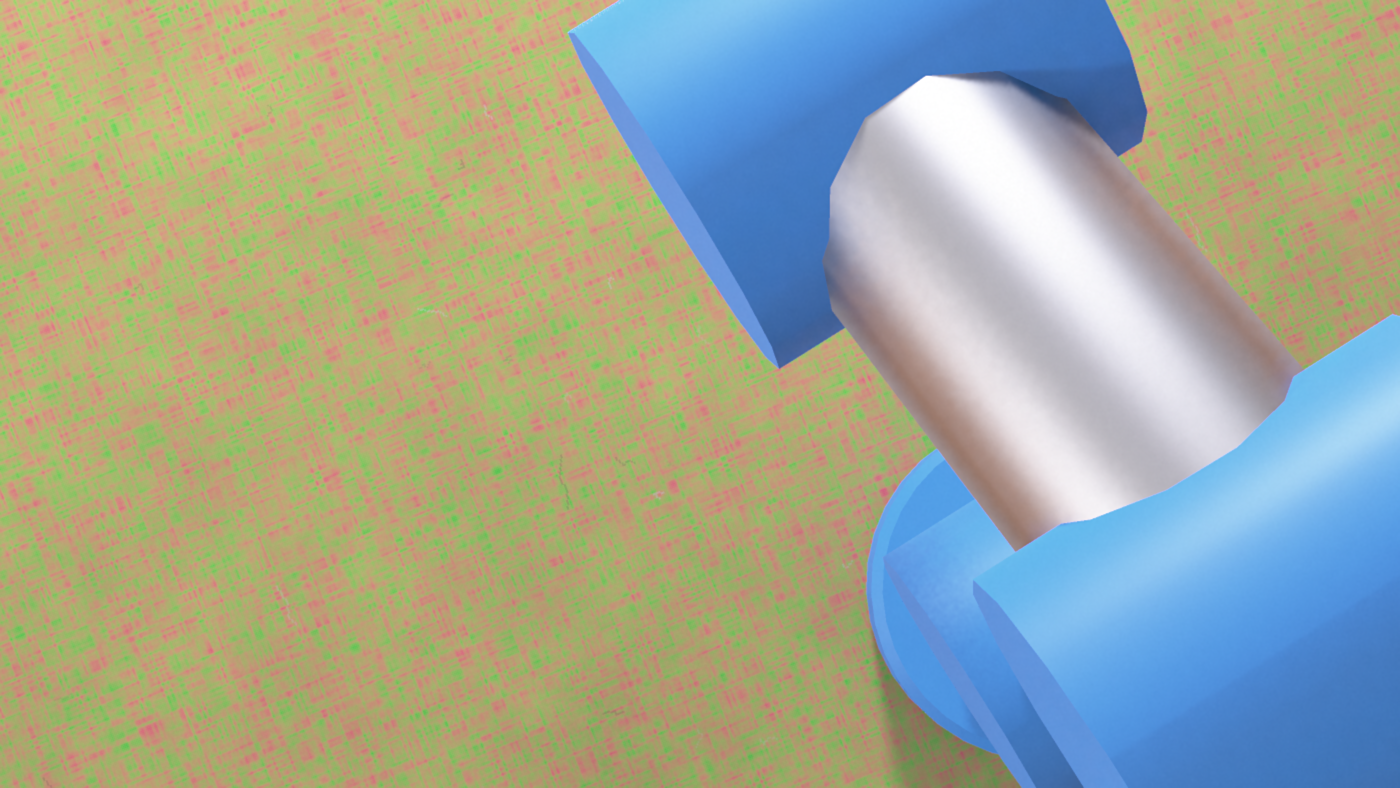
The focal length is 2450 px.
**Between point <936, 678> and point <919, 549>, what's closest to the camera?**
Point <919, 549>

**in the picture how much farther away point <1305, 358> is than point <969, 325>**
41.9 centimeters

**Give the depth of point <1235, 533> relative to the camera.**
49.1 centimeters

**How distant is point <936, 678> from point <969, 325>?**
39.8 centimeters

**Depth estimate for point <752, 199>, please.**
56.7 centimeters

